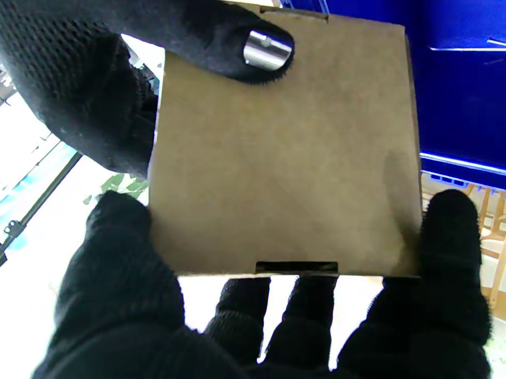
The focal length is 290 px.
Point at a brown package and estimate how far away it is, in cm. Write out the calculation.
Location: (286, 181)
Endpoints: (156, 140), (417, 140)
Span in pixels = 417 - 156 = 261 px
Actual span ~ 9.0 cm
Depth = focal length * actual span / span in pixels = 290 * 9.0 / 261 = 10.0 cm
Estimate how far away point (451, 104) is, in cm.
26.5
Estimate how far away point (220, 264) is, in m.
0.085
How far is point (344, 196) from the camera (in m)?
0.096
